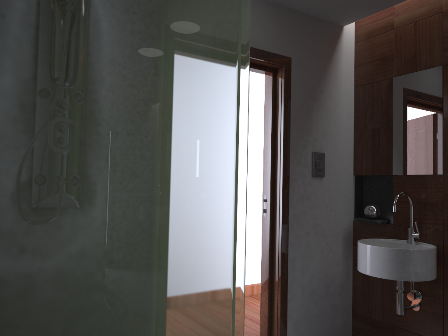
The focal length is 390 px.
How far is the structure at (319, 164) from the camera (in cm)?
256.3
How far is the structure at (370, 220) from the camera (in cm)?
261.5
